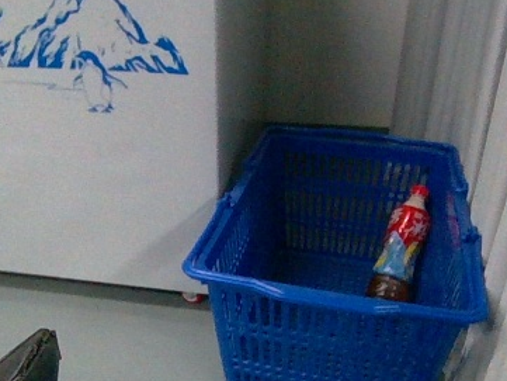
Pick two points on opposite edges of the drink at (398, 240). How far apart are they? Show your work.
True size ≈ 5.4 cm
Edge pixels: (385, 236), (421, 247)
Size in the image = sqrt((421 - 385)^2 + (247 - 236)^2) = 38 px
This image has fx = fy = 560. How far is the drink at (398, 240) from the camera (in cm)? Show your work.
Distance from the camera = focal length * true size / size in the image = 560 * 5.4 / 38 = 79.6 cm
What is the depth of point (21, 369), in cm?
8.6
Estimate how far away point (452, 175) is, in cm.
77.3
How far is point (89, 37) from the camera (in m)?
0.682
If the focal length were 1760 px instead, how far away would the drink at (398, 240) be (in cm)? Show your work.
Distance from the camera = focal length * true size / size in the image = 1760 * 5.4 / 38 = 250.1 cm
